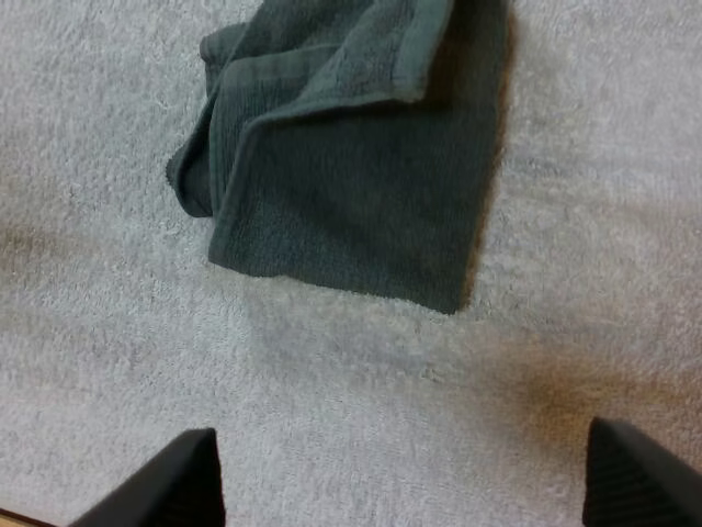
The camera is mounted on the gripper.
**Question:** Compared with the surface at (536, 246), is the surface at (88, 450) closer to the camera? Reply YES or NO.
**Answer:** NO

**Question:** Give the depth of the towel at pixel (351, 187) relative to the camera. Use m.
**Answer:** roughly 0.311 m

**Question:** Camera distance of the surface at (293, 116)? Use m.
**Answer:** roughly 0.311 m

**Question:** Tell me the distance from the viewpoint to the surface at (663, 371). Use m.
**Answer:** roughly 0.271 m

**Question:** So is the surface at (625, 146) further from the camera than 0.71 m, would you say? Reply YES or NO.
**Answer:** NO

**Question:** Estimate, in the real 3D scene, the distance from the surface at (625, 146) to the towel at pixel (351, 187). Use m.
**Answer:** roughly 0.120 m

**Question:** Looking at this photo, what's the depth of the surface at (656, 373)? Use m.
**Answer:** roughly 0.272 m

